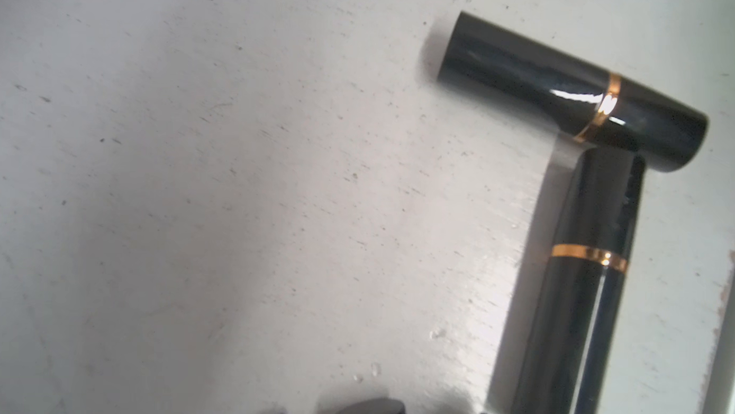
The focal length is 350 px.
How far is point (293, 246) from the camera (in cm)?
10.8
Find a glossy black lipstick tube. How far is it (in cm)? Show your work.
Pixel: (602, 107)
Edge pixels: (447, 47), (698, 148)
Size in the image = √((698 - 447)² + (148 - 47)²) = 271 px
True size ≈ 7.7 cm
Depth = focal length × true size / size in the image = 350 × 7.7 / 271 = 9.9 cm
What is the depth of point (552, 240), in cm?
11.4
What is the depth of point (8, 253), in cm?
10.2
